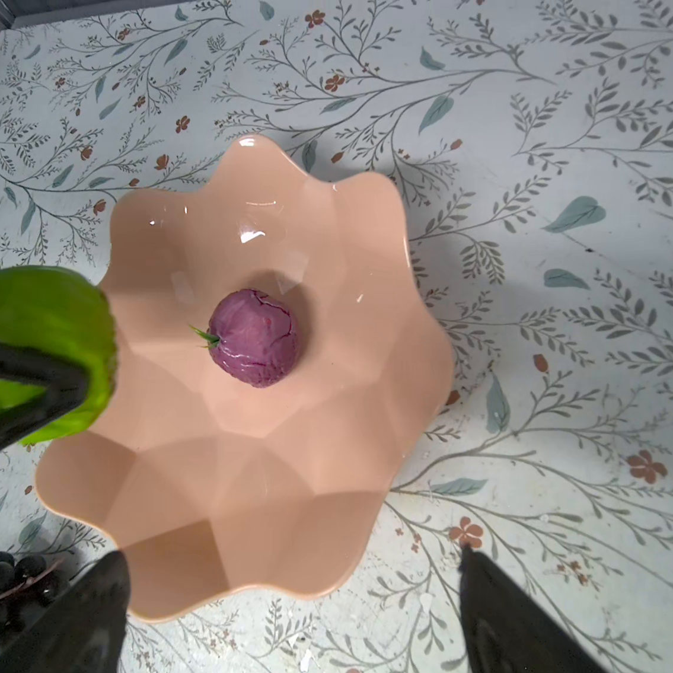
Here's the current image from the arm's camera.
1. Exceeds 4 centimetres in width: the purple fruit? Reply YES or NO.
YES
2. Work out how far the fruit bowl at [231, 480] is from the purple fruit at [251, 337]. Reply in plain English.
About 8.8 centimetres.
